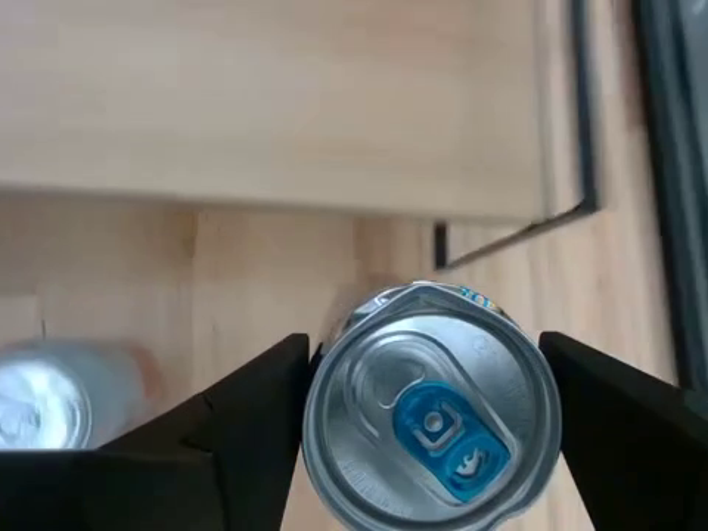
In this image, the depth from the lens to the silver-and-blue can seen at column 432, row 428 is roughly 0.087 metres.
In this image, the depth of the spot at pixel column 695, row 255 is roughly 0.389 metres.
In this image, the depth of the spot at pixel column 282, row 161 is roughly 0.198 metres.
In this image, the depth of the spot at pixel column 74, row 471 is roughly 0.039 metres.
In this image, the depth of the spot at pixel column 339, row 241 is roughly 0.349 metres.
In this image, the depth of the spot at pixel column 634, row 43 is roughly 0.432 metres.
